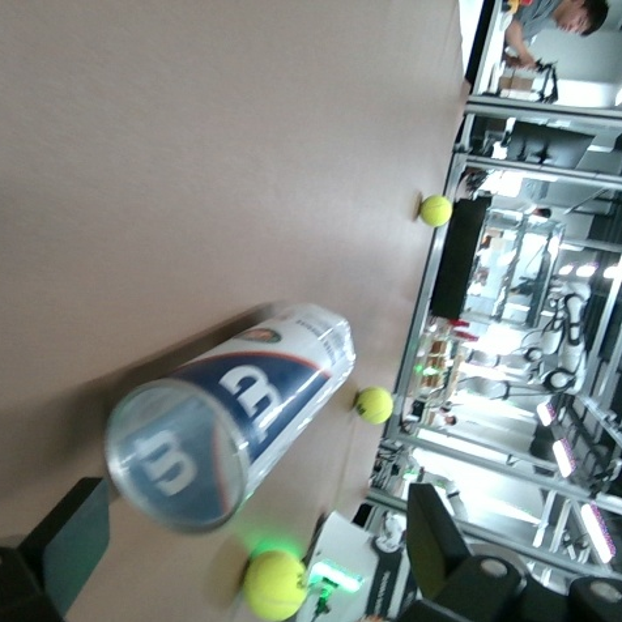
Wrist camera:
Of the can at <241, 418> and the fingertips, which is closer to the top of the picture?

the can at <241, 418>

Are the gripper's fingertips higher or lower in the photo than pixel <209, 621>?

higher

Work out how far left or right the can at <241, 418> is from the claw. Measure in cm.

1.3 cm to the left

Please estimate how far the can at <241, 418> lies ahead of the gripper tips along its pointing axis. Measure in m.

0.074 m

